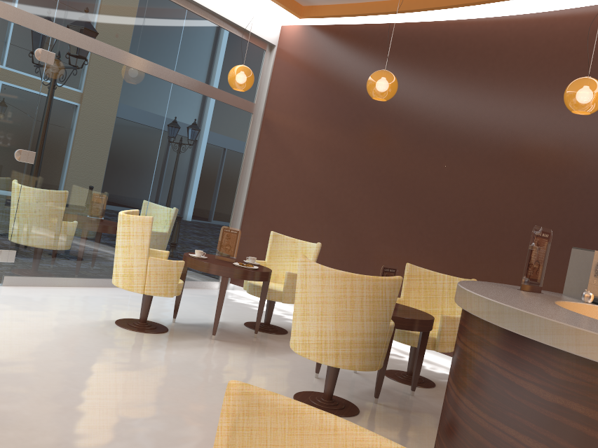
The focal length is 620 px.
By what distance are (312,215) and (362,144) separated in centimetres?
113

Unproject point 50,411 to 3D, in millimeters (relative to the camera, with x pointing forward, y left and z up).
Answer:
(3328, 1329, -1004)

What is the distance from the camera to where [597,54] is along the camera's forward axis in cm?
587

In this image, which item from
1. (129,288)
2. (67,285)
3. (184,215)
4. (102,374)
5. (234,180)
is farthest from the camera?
(234,180)

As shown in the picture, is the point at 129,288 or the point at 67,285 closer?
the point at 129,288

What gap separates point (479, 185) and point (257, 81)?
3536mm

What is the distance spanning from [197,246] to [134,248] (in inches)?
117

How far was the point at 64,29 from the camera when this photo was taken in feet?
20.0

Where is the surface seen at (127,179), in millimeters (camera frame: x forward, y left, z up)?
(7094, 1965, 511)

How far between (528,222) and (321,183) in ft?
9.03

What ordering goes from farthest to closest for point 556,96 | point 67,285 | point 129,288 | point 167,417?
1. point 67,285
2. point 556,96
3. point 129,288
4. point 167,417

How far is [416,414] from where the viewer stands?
15.3 feet

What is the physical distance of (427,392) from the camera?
537cm

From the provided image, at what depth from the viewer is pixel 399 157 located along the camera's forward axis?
738 cm

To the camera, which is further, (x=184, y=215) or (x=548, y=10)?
(x=184, y=215)

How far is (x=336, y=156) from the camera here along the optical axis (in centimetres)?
793

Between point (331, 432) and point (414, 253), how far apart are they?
6.21 metres

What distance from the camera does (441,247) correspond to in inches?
271

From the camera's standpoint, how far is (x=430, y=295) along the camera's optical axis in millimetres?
5996

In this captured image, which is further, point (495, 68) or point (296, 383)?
point (495, 68)

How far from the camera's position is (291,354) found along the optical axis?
5.72 meters

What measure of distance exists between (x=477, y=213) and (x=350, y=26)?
306cm

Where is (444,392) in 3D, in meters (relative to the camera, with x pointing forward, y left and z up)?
(5.49, -1.27, -1.47)
